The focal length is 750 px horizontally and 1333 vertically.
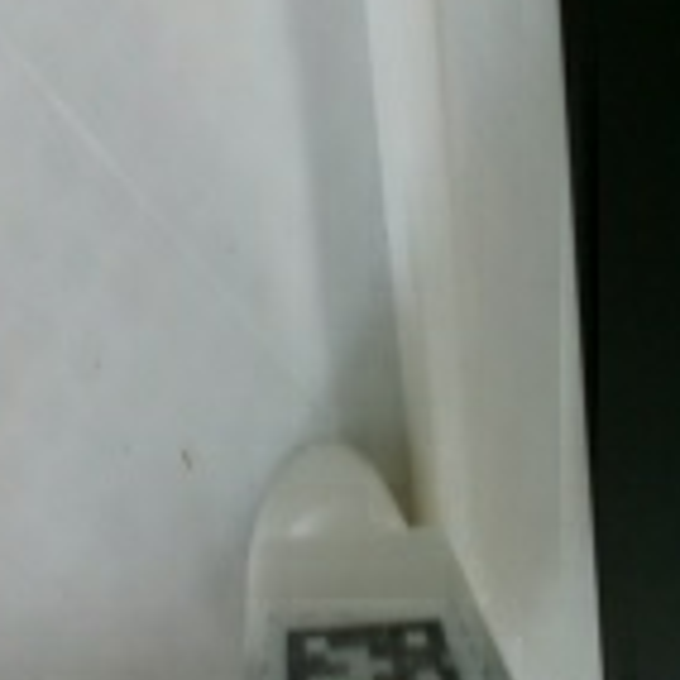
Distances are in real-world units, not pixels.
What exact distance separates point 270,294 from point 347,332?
0.053 ft

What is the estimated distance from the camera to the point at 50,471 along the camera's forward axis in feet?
0.484

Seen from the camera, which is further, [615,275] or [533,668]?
[615,275]

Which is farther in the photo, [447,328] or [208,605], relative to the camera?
[208,605]

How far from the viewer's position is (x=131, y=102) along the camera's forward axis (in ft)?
0.474

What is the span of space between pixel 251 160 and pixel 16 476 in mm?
57

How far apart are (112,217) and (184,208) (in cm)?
1.4

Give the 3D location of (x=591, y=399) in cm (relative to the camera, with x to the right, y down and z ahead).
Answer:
(5.4, 0.7, 16.2)

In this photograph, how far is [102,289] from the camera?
0.480ft

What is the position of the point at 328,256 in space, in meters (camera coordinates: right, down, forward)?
(-0.002, -0.009, 0.151)

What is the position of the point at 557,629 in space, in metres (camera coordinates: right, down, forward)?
(0.040, 0.030, 0.136)

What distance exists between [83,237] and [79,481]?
0.089ft

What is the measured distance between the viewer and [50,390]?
0.146m

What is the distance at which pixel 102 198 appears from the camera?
145 mm

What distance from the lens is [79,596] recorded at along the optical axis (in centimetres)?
15.0

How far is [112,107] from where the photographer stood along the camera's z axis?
144 millimetres

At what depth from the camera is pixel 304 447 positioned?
154 mm

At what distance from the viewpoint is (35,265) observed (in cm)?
14.4

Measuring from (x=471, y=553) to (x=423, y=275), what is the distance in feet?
0.096

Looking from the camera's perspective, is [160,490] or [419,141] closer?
[419,141]

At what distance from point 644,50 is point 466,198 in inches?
2.10
